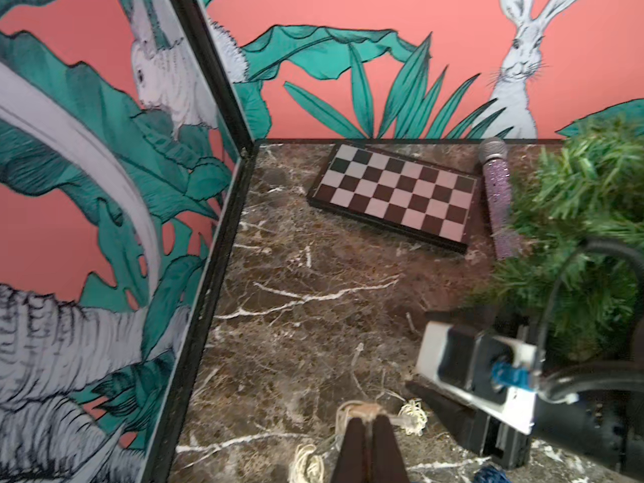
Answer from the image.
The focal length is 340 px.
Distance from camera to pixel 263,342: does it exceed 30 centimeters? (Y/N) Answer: Y
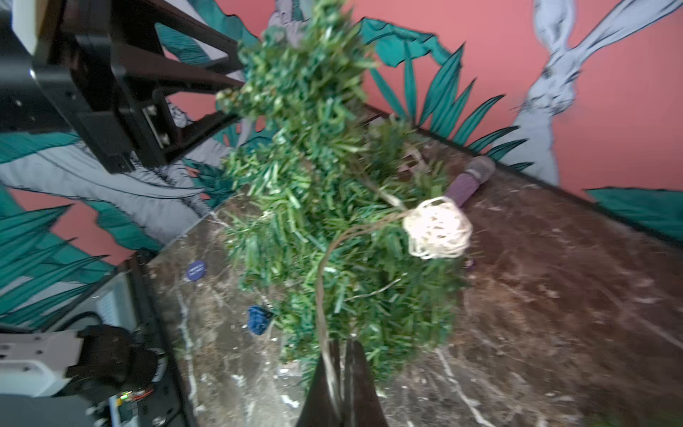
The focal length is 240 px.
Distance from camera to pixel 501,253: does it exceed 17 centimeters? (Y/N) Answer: Y
